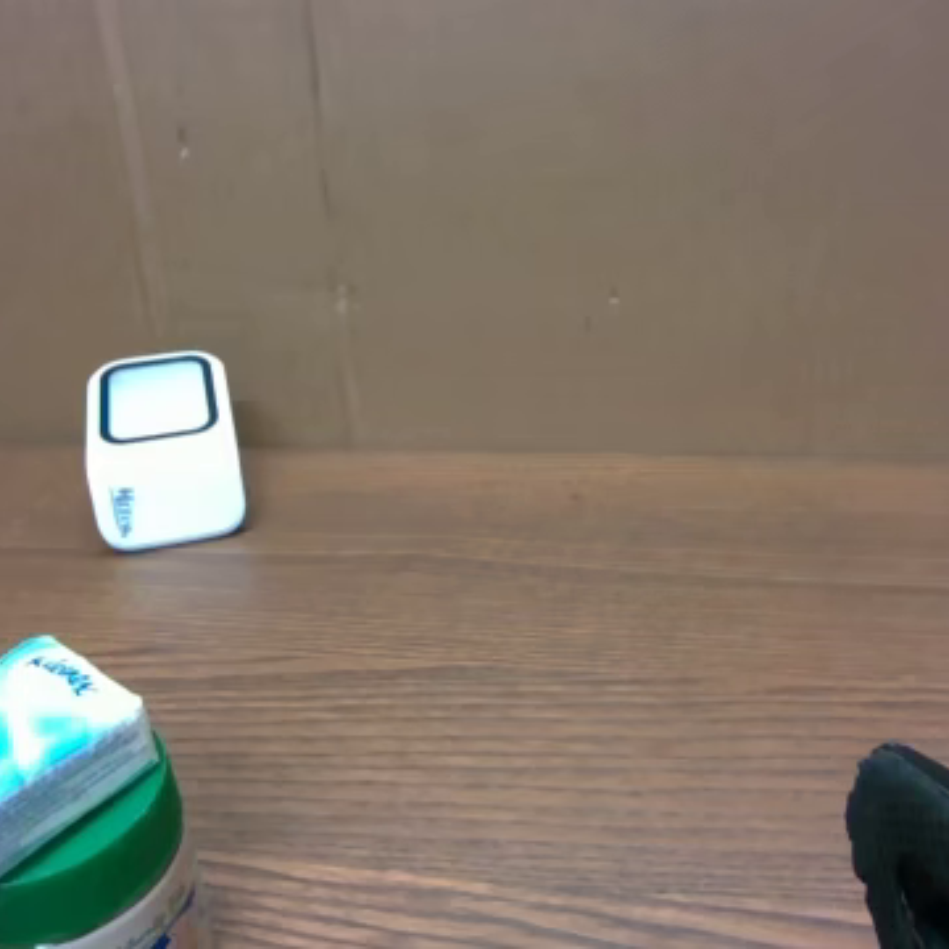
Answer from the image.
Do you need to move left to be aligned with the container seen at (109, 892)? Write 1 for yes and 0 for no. 1
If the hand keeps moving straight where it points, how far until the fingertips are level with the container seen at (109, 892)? 3.3 inches more.
